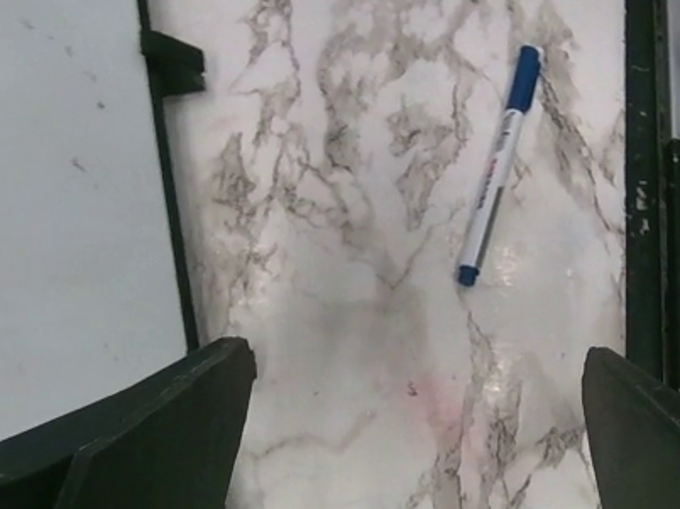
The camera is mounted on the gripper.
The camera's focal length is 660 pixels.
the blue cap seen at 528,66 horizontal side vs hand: Right.
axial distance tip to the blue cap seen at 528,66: 24.3 cm.
